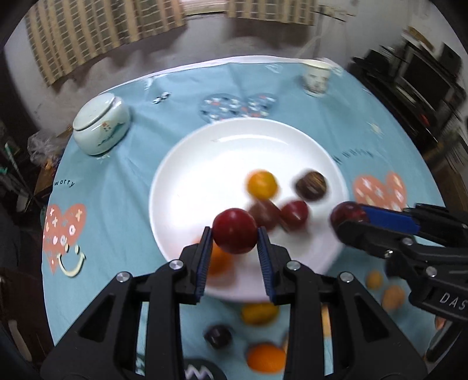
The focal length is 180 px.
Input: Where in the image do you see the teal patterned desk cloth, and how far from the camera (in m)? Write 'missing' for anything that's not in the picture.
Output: column 117, row 187, 0.249 m
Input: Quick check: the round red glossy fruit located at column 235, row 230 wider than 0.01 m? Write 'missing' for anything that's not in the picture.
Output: Yep
